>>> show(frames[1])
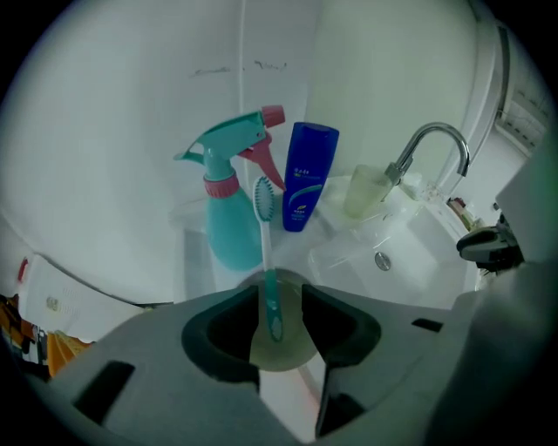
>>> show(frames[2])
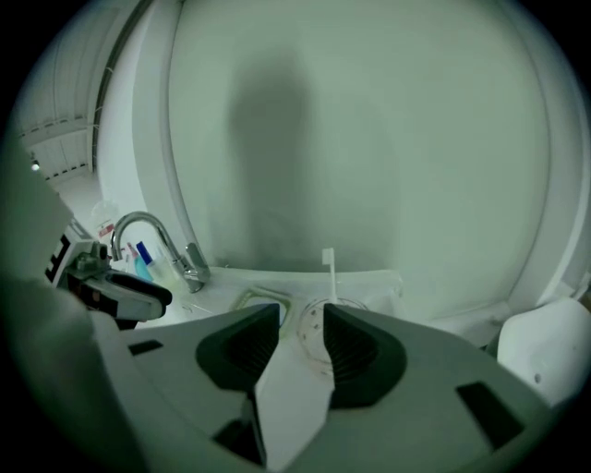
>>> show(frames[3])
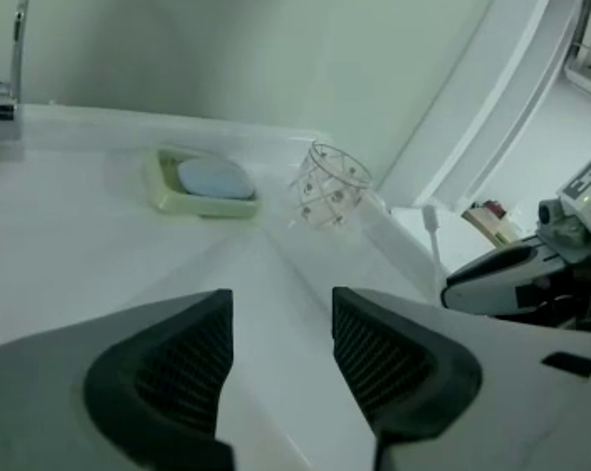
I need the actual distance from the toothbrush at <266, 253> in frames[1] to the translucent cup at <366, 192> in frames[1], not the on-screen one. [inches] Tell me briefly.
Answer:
Around 8.4 in.
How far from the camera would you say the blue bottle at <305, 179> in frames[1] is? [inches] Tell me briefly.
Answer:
About 6.2 in from the camera.
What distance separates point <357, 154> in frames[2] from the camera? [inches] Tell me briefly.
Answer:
About 10.6 in from the camera.
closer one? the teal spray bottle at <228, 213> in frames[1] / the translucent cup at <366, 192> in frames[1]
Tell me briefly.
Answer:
That would be the teal spray bottle.
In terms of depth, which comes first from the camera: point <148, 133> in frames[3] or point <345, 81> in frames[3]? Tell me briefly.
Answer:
Point <148, 133> in frames[3] is closer to the camera.
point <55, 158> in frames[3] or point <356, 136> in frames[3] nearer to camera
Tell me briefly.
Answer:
Point <55, 158> in frames[3] is nearer.
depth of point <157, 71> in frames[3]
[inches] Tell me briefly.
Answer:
I'd say 11.3 in.
